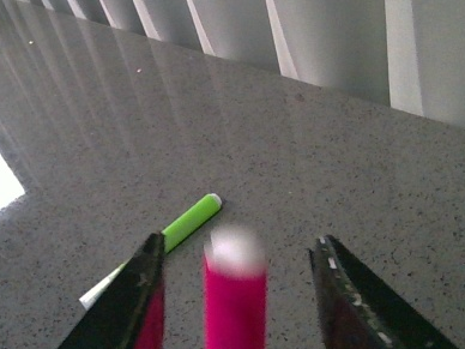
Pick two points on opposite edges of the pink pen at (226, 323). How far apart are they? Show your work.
Physical span ≈ 1.4 cm
Edge pixels: (204, 323), (265, 323)
Span in pixels = 265 - 204 = 61 px
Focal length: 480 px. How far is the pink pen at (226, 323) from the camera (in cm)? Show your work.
Depth = focal length * physical span / span in pixels = 480 * 1.4 / 61 = 11.0 cm
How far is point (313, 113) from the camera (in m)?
0.473
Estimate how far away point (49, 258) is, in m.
0.399
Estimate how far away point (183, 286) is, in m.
0.343
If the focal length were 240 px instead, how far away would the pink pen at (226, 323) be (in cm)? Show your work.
Depth = focal length * physical span / span in pixels = 240 * 1.4 / 61 = 5.5 cm
